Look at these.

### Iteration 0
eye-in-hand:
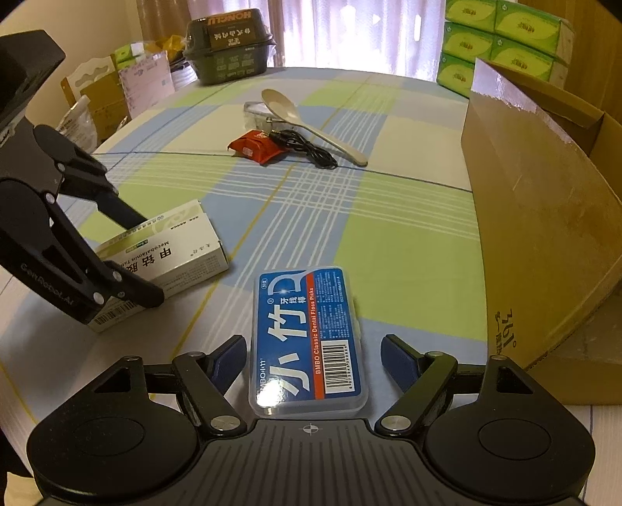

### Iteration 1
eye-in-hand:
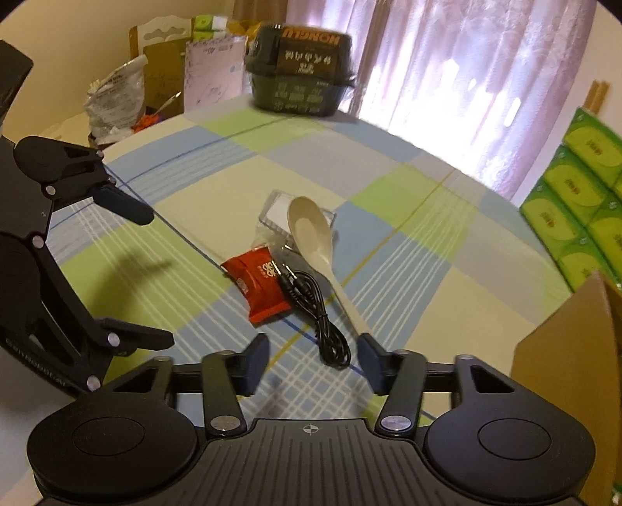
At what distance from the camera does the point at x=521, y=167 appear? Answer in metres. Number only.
0.95
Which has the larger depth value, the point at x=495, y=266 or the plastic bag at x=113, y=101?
plastic bag at x=113, y=101
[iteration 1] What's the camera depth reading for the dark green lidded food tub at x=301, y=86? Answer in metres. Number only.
0.43
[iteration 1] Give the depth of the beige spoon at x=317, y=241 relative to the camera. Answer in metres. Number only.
0.23
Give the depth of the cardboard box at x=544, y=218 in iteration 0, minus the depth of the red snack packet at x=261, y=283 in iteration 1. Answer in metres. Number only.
-0.12
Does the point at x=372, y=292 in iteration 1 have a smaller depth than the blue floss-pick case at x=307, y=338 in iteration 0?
no
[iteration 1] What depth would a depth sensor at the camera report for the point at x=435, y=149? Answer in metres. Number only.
1.17
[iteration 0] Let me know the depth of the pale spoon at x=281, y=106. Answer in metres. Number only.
0.31
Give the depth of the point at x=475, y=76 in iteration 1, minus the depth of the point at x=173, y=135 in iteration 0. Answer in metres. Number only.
0.48
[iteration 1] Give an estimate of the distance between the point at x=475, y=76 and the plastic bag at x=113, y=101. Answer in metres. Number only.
1.42
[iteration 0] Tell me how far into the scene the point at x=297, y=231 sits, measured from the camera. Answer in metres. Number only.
0.23
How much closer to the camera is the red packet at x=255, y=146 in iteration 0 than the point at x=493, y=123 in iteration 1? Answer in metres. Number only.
0.64
